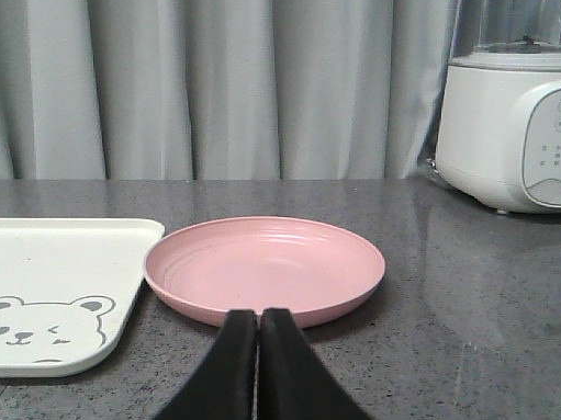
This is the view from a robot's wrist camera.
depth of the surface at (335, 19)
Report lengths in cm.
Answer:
75.7 centimetres
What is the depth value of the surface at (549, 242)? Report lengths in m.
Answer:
0.576 metres
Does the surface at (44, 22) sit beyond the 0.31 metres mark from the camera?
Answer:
yes
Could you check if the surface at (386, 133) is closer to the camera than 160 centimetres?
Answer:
yes
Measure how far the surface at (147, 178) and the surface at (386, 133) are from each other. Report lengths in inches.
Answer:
14.2 inches
